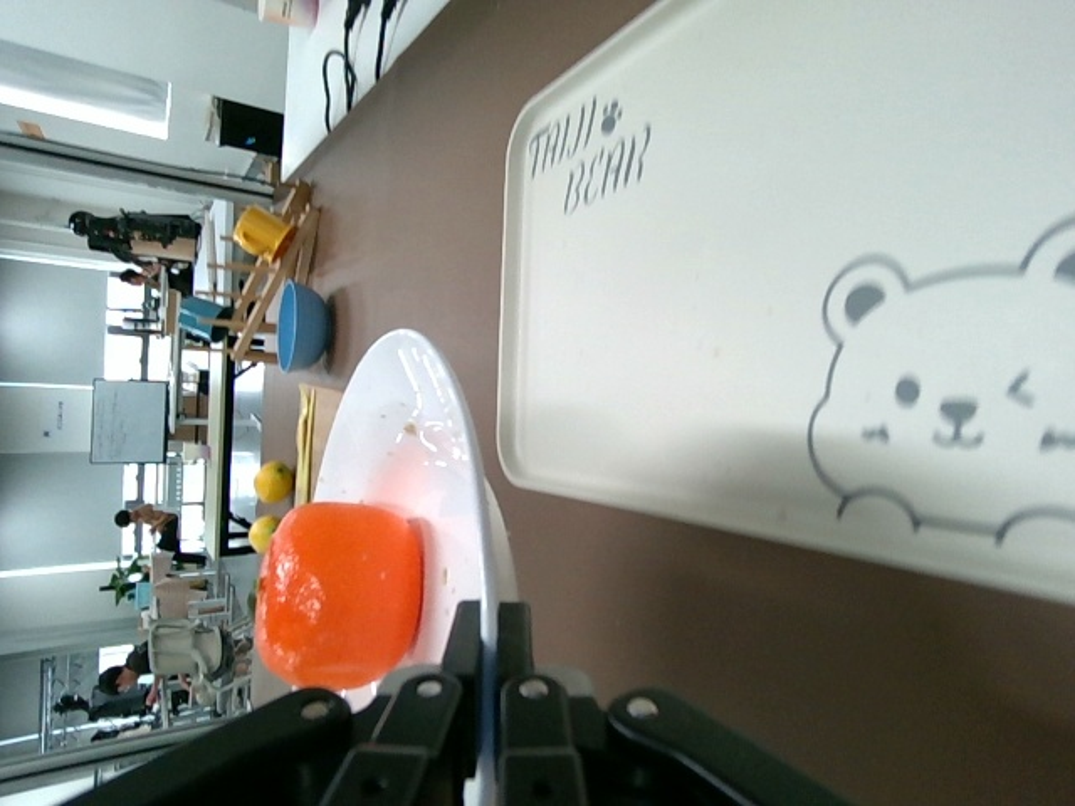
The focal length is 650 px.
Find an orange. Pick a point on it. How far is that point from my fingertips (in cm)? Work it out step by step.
Where the fingertips would meet: pixel (499, 642), depth ≈ 16.4 cm
Orange: pixel (341, 570), depth ≈ 22.7 cm
Ahead = object depth − fingertip depth = 22.7 − 16.4 = 6.3 cm
Right of the fingertips ≈ -5.9 cm
Down from the fingertips ≈ -0.2 cm
Straight-line distance = √(ahead² + right² + down²) = √(6.3² + (-5.9)² + (-0.2)²) = 8.6 cm
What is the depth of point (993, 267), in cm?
21.0
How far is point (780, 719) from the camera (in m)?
0.275
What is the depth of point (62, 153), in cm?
116.7
